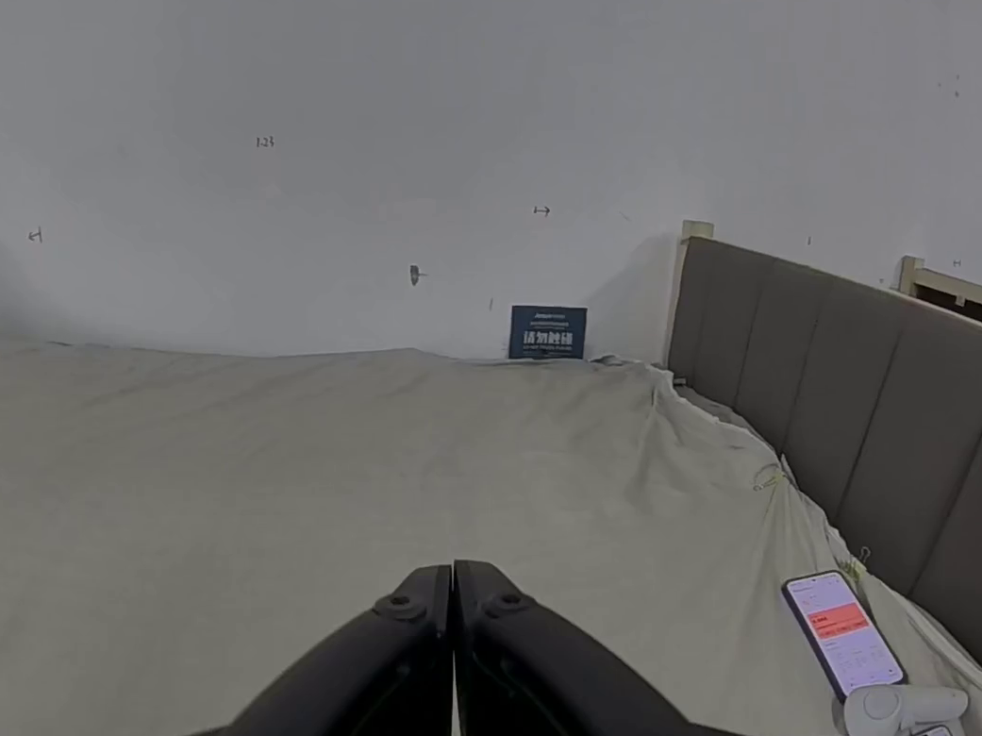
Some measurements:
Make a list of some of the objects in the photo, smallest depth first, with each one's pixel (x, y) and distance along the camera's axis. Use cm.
- smartphone: [853, 654], 36.4 cm
- dark blue sign: [536, 332], 123.6 cm

